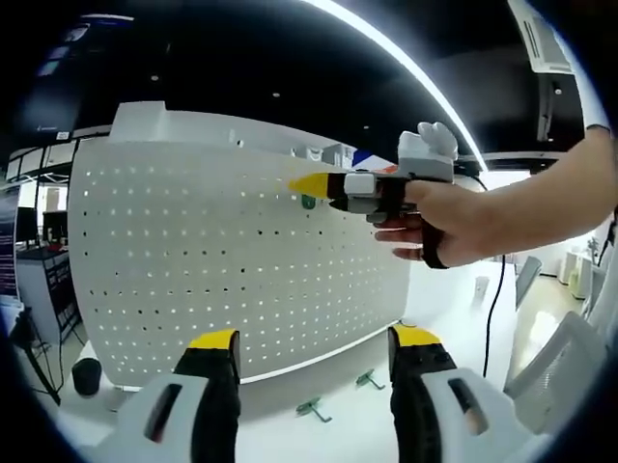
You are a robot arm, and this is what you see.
As seen in the photo, which lies farther from the camera: point [184, 119] or point [281, 210]?
A: point [281, 210] B: point [184, 119]
Answer:
B: point [184, 119]
Taking depth into account, what's the distance between point [184, 119] and point [317, 367]?
A: 8.98 meters B: 5.23 meters C: 15.44 meters D: 3.04 meters
Answer:
D: 3.04 meters
Depth reading at point [317, 367]?
A: 0.33 meters B: 0.54 meters C: 0.20 meters D: 0.88 meters
Answer:
A: 0.33 meters
